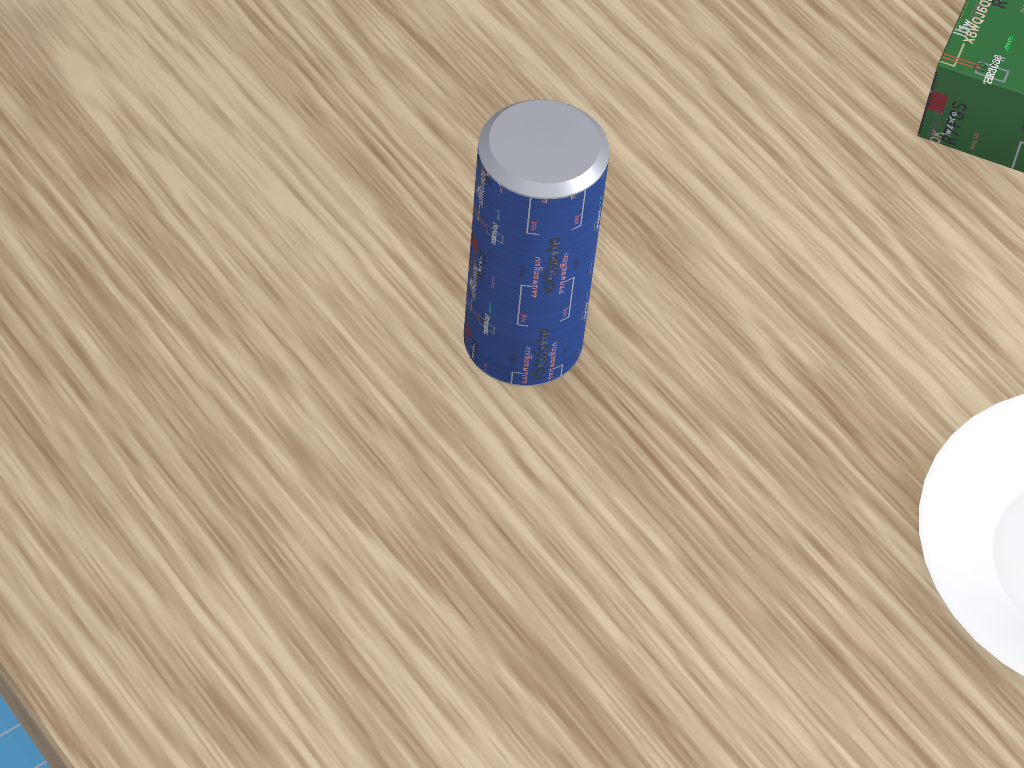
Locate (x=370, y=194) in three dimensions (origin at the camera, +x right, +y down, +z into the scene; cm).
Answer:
(-6.6, -8.8, 115.3)

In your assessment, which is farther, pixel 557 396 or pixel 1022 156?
pixel 1022 156

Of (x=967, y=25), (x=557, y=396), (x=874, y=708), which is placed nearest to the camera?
(x=874, y=708)

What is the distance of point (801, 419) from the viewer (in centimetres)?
109.1

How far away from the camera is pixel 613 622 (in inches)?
40.29

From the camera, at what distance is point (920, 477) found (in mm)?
1076

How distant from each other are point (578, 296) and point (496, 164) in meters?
0.086

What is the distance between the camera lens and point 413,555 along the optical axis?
103.7 centimetres

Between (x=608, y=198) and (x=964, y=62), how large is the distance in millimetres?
177

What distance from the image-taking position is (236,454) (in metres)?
1.061

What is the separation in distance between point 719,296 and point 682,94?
0.125 metres

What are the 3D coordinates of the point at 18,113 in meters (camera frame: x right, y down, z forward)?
(-0.232, -0.127, 1.169)

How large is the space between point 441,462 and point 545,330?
7.2 cm

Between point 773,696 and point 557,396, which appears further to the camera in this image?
point 557,396

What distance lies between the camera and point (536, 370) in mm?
1079

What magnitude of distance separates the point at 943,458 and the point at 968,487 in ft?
0.054

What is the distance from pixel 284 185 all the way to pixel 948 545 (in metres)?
0.348

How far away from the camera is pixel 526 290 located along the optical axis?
1.034m

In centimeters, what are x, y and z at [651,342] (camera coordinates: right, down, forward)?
(6.2, -1.9, 111.1)

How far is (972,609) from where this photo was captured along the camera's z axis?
1019 millimetres

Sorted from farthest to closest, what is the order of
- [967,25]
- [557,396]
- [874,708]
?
[967,25] → [557,396] → [874,708]

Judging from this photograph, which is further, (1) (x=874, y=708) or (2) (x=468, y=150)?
(2) (x=468, y=150)

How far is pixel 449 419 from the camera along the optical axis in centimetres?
107.9
